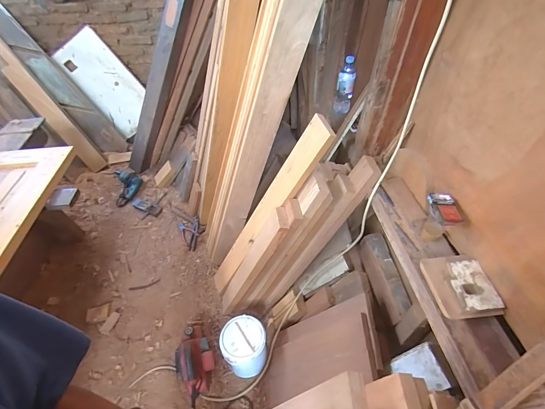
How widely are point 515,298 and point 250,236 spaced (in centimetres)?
83.7

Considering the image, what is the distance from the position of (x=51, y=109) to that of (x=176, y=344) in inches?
59.88

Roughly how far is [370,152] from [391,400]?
729 mm

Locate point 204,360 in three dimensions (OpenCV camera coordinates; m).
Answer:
(-0.280, 0.643, 1.186)

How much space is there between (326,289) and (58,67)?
1.928 m

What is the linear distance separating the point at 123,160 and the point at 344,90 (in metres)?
1.558

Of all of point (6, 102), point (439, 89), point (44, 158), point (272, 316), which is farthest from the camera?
point (6, 102)

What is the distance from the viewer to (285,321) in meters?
1.286

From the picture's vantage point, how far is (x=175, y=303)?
1.422m

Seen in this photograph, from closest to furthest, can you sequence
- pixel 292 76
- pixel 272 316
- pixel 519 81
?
pixel 519 81 < pixel 292 76 < pixel 272 316

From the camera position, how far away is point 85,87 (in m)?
1.793

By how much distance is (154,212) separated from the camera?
176.2 cm

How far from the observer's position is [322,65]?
132.8 cm

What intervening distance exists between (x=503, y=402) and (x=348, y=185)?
0.646 m

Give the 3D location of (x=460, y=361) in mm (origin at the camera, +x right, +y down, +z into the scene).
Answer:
(387, 324, 593)

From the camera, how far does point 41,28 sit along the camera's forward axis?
5.084 feet

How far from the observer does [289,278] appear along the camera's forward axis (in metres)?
1.291

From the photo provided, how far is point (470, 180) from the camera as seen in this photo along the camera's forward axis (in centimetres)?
69.3

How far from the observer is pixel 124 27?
1615 millimetres

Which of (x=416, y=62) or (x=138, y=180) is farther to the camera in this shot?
(x=138, y=180)

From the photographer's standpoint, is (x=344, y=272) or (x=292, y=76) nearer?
(x=292, y=76)

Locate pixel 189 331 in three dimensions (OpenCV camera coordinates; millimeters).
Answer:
(-356, 544, 1230)

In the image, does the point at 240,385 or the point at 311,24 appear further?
the point at 240,385
